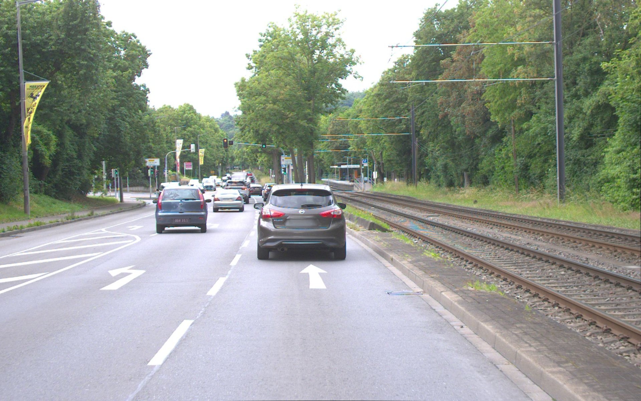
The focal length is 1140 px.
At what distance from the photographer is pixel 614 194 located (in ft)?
162

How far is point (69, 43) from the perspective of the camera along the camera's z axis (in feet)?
197

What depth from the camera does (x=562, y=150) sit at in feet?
195

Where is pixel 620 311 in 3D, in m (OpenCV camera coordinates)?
(3.88, 1.47, 14.71)

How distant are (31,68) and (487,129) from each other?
28.5 m

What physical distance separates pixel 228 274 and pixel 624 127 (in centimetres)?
3384

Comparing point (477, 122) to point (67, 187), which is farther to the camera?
point (67, 187)

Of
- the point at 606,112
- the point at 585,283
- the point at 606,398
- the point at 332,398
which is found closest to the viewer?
the point at 606,398

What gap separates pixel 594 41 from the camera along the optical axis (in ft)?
168

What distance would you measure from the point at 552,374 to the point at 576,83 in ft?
156

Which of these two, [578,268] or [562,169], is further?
[562,169]

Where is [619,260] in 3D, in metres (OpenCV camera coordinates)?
(5.90, 1.25, 22.39)

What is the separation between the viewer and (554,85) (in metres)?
62.7

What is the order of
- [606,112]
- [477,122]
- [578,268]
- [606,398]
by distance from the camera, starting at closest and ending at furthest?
[606,398]
[578,268]
[606,112]
[477,122]

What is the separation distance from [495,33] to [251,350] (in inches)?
2063

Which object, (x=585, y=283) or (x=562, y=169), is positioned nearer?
(x=585, y=283)

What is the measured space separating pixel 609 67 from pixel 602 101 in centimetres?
206

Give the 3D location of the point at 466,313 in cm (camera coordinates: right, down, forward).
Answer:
(166, 130, 1286)

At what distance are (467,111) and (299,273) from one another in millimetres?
57517

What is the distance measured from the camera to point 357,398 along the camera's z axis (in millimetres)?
8132

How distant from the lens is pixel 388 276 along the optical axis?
1895cm

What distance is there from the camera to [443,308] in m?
14.1

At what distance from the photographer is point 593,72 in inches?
2053
